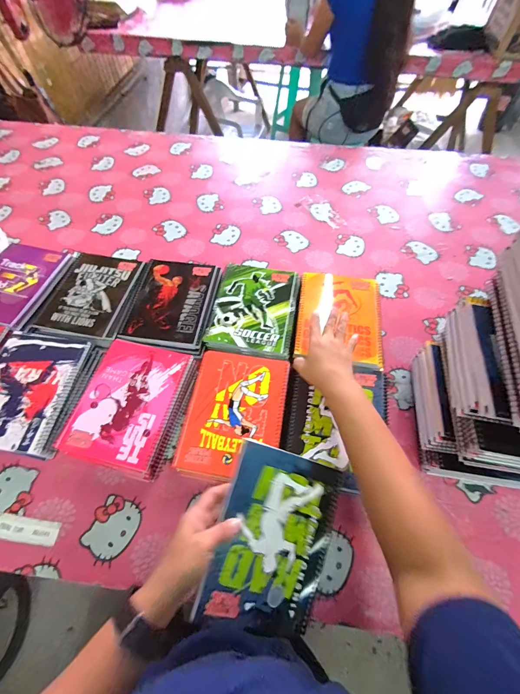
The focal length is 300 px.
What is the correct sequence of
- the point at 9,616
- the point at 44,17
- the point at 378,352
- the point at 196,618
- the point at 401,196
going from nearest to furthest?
the point at 196,618 < the point at 378,352 < the point at 401,196 < the point at 9,616 < the point at 44,17

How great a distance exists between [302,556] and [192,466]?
0.623 feet

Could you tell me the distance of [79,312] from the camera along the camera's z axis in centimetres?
58.0

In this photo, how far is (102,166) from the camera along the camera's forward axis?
94.1 centimetres

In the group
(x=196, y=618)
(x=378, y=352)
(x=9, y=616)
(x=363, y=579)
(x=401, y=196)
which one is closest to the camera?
(x=196, y=618)

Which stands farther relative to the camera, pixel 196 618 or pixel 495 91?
pixel 495 91

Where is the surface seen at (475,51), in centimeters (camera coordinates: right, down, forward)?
(102.4, -139.9, 141.0)

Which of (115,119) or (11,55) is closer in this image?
(11,55)

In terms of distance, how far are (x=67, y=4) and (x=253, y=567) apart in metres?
2.058

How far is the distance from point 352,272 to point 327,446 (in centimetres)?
42.6

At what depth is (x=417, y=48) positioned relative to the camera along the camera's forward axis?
1.495 m

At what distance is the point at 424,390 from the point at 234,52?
1912 millimetres

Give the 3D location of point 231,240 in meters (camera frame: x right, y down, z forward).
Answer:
(-0.073, -0.273, 0.766)

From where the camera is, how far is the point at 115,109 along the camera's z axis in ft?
6.670

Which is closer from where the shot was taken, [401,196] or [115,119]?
[401,196]

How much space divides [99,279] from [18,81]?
4.599 ft

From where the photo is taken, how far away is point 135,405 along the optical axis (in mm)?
487

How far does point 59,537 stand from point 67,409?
0.624 feet

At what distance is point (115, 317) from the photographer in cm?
57.8

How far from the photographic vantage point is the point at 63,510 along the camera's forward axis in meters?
0.461

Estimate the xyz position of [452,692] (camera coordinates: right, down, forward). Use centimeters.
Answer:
(12.5, 22.5, 19.3)

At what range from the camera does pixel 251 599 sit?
1.129 feet

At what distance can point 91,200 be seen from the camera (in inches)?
33.28
